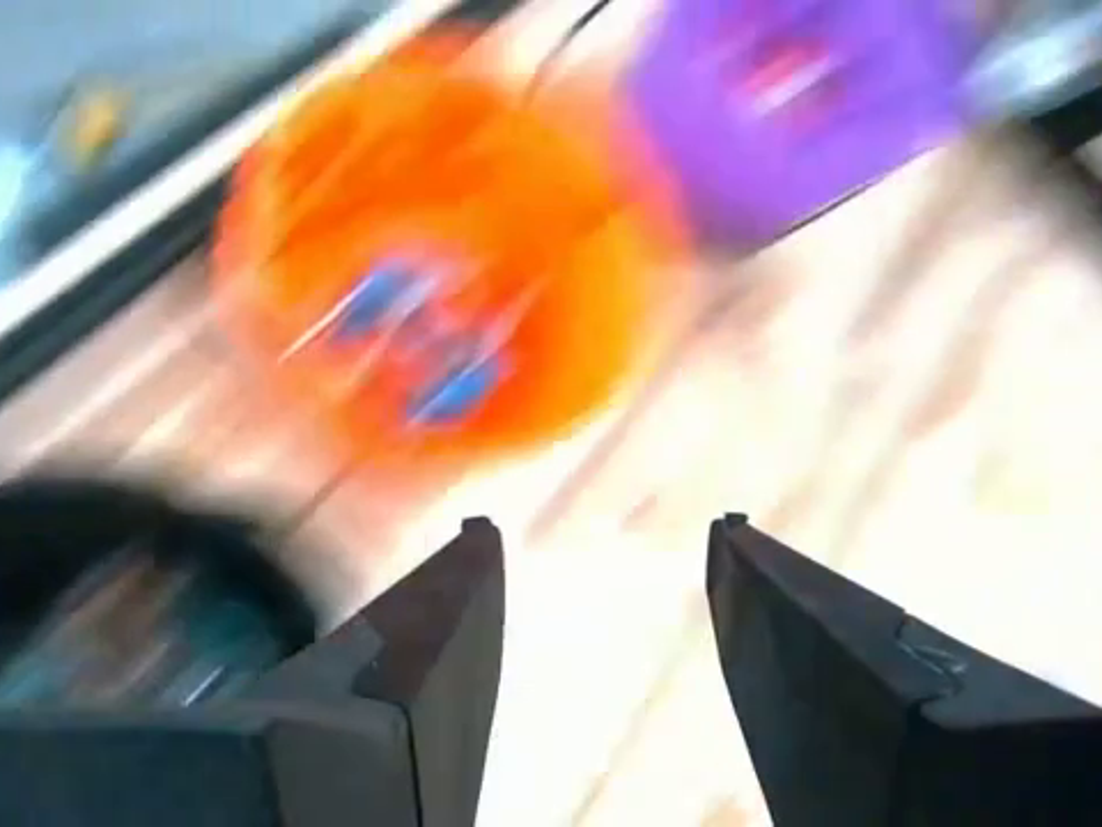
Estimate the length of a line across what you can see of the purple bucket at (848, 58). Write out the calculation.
Real size ≈ 17.3 cm
Opposite edges: (643, 125), (960, 125)
Apparent size = 960 - 643 = 317 px
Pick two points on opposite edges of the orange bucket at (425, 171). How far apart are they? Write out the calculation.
Real size ≈ 17.2 cm
Opposite edges: (320, 87), (574, 425)
Apparent size = sqrt((574 - 320)^2 + (425 - 87)^2) = 423 px
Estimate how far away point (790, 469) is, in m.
0.480
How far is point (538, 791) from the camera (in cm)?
38.5
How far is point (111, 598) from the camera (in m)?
0.330
